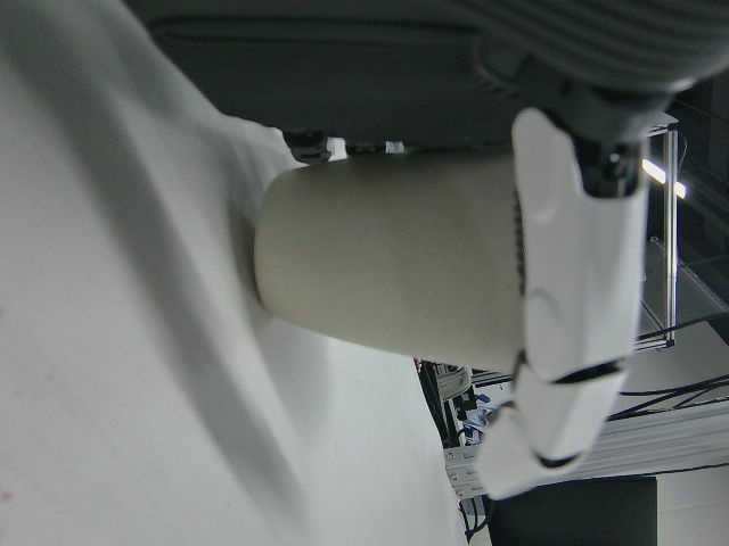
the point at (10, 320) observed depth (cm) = 8
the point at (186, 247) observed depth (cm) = 14
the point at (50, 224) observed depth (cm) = 9
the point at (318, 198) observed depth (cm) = 15
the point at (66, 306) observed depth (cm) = 9
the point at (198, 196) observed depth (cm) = 15
